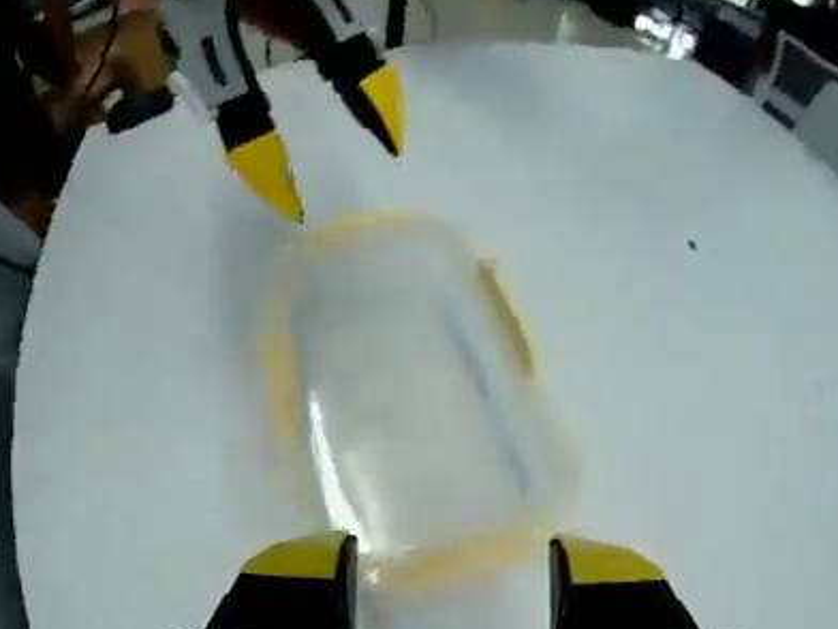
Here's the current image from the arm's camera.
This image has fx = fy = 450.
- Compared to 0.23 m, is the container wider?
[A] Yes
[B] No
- B
